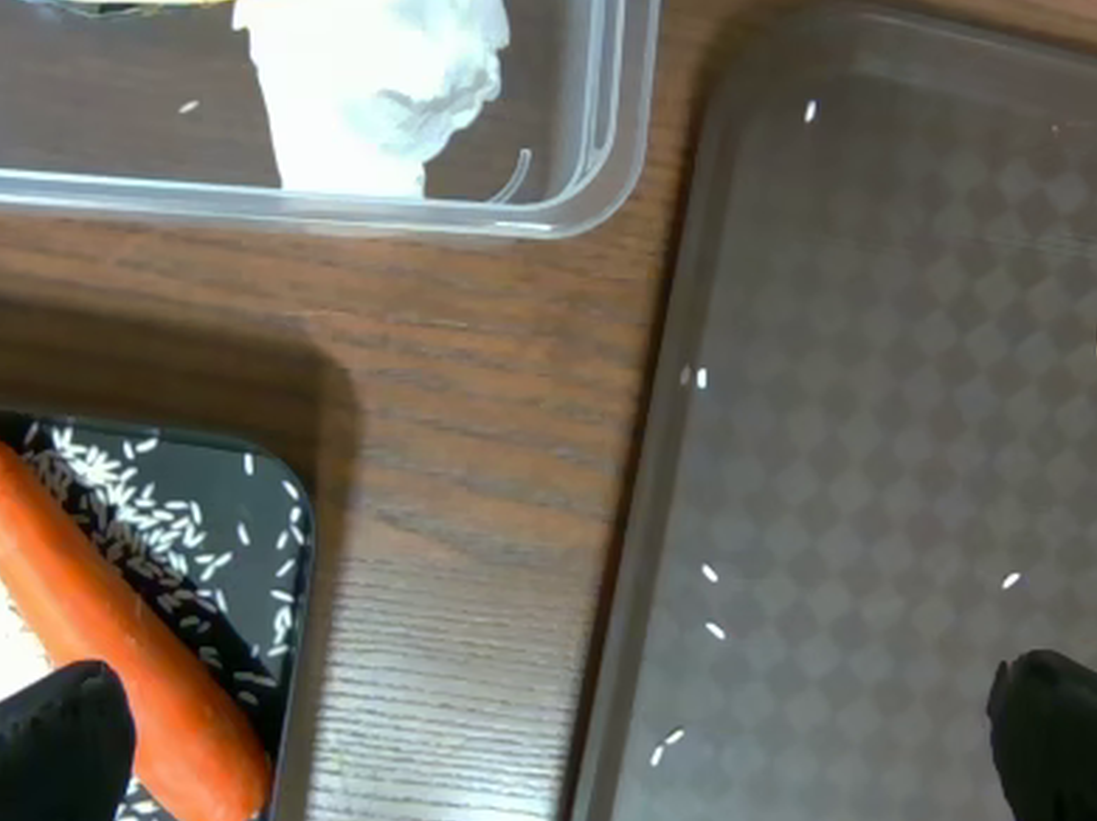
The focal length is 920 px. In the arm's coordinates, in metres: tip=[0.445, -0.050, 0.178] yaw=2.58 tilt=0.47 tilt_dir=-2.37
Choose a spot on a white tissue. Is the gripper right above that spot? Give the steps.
White tissue: pixel (378, 40)
Spot straight below the gripper: (488, 490)
Gap right in the image ≈ -0.032 m
Gap up in the image ≈ 0.125 m
Image right, in the arm's axes = (cos(yaw), sin(yaw)) = (cos(2.58), sin(2.58)) = (-0.846, 0.533)
Image up, in the arm's axes = (-sin(yaw), cos(yaw)) = (-0.533, -0.846)
Move = gap right × image right + gap up × image up = -0.032 × (-0.846, 0.533) + 0.125 × (-0.533, -0.846) = (-0.040, -0.123) m
Target = tip + move = (0.445, -0.050) + (-0.040, -0.123) = (0.405, -0.173) m
Distance to move = √((-0.040)² + (-0.123)²) = 0.129 m
Lined up (within 0.02 m)? 0.129 ≥ 0.02, so no
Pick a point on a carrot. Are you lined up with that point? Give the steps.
Carrot: pixel (198, 763)
Spot straight below the gripper: (488, 490)
Gap right in the image ≈ -0.079 m
Gap up in the image ≈ -0.071 m
Image right, in the arm's axes = (cos(yaw), sin(yaw)) = (cos(2.58), sin(2.58)) = (-0.846, 0.533)
Image up, in the arm's axes = (-sin(yaw), cos(yaw)) = (-0.533, -0.846)
Move = gap right × image right + gap up × image up = -0.079 × (-0.846, 0.533) + (-0.071) × (-0.533, -0.846) = (0.105, 0.018) m
Target = tip + move = (0.445, -0.050) + (0.105, 0.018) = (0.550, -0.032) m
Distance to move = √(0.105² + 0.018²) = 0.107 m
Lined up (within 0.02 m)? 0.107 ≥ 0.02, so no
